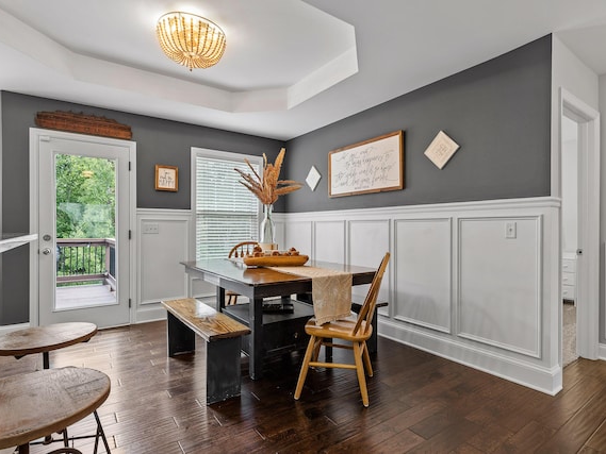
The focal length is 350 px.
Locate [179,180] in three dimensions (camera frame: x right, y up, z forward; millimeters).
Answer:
(-1541, 586, 4359)

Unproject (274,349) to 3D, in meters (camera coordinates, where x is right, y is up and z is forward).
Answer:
(-0.21, -0.92, 2.59)

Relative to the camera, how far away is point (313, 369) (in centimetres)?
270

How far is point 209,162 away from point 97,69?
1641mm

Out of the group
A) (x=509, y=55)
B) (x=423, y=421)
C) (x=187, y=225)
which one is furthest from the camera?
(x=187, y=225)

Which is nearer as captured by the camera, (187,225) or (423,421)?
(423,421)

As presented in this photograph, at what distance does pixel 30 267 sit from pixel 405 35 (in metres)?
4.00

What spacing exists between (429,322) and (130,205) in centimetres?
345

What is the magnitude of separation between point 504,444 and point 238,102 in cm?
381

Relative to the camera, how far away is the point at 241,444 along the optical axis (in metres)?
1.76

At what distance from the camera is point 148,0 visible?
7.67 feet

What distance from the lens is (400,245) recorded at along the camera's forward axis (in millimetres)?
3387

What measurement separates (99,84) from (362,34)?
2.44m

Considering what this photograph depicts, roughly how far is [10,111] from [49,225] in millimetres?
1159

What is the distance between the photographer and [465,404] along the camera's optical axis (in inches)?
84.5

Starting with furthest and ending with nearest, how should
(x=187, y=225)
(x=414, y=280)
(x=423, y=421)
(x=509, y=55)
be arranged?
(x=187, y=225) > (x=414, y=280) > (x=509, y=55) > (x=423, y=421)

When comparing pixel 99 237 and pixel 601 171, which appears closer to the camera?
pixel 601 171

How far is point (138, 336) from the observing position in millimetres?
3526

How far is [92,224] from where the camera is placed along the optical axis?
3.80 meters

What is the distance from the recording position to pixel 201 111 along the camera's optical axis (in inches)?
154

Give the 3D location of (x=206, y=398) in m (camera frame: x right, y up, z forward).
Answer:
(-0.62, -1.09, 2.22)

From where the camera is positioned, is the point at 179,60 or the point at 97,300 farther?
the point at 97,300

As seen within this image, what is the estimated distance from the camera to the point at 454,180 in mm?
2952
